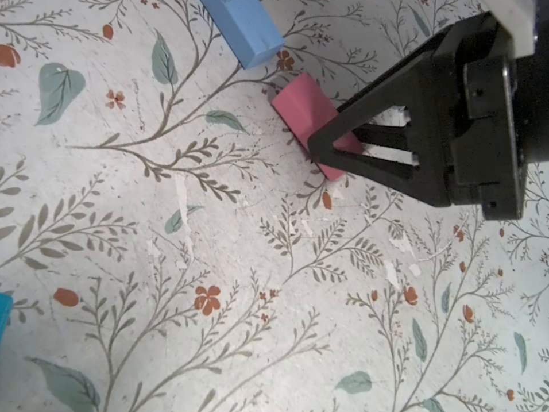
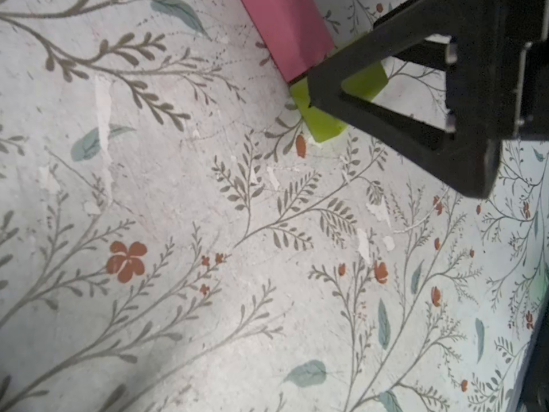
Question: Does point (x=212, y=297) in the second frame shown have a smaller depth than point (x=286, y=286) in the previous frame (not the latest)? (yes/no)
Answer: yes

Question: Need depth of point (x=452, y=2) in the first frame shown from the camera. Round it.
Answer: around 45 cm

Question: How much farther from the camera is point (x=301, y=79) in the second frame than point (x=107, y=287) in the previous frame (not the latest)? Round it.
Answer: 4 cm

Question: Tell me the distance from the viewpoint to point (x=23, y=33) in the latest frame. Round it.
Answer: around 11 cm

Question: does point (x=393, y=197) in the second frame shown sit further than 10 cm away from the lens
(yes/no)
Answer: yes

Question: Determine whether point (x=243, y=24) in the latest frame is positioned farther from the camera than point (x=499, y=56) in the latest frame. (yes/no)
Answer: yes

